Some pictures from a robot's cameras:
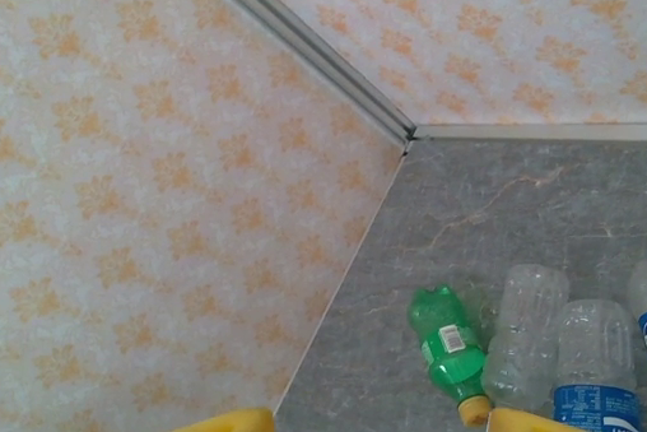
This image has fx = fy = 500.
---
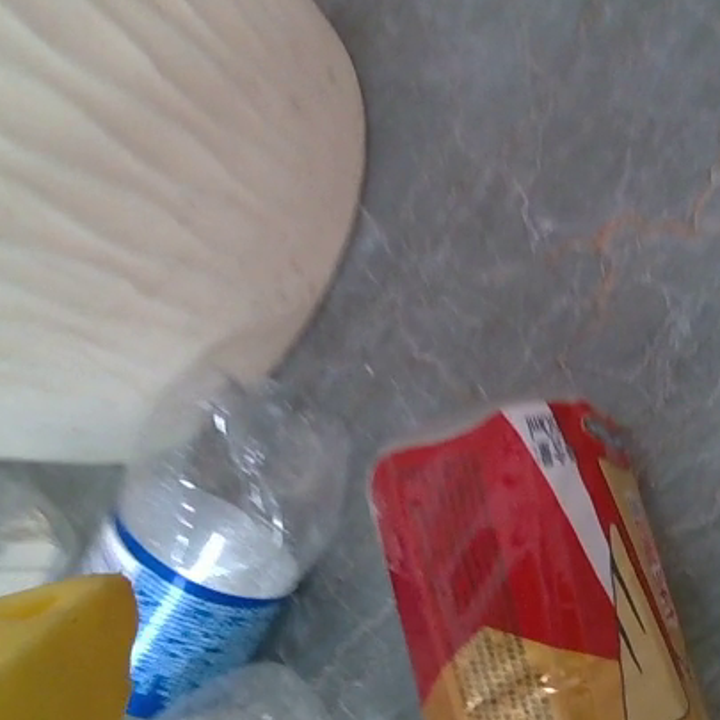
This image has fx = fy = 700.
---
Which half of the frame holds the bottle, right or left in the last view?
Left

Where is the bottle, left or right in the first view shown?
Right

